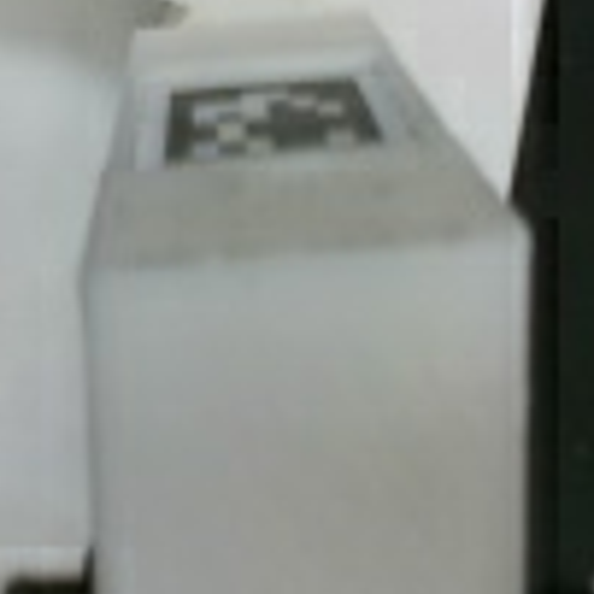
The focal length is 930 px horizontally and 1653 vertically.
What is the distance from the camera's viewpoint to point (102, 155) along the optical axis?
0.158 meters

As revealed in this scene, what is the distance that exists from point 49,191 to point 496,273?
4.30 inches

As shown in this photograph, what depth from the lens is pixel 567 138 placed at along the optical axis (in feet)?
0.544

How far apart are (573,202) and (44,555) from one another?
0.102 metres

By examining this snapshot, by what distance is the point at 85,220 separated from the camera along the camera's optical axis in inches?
6.30

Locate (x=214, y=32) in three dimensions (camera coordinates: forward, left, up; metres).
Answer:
(0.127, 0.011, 0.021)

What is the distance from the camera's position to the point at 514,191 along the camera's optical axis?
167 mm

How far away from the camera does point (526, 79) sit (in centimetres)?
13.5

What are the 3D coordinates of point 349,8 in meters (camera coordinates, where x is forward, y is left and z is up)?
(0.130, -0.007, 0.023)

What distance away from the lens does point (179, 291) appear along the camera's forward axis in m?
0.064

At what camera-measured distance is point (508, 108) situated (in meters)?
0.135

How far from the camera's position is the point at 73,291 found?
0.163 metres

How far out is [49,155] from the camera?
0.157m

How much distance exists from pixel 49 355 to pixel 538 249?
88mm

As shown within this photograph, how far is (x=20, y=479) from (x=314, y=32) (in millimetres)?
78

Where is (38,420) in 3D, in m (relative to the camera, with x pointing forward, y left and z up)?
(0.166, 0.047, -0.013)
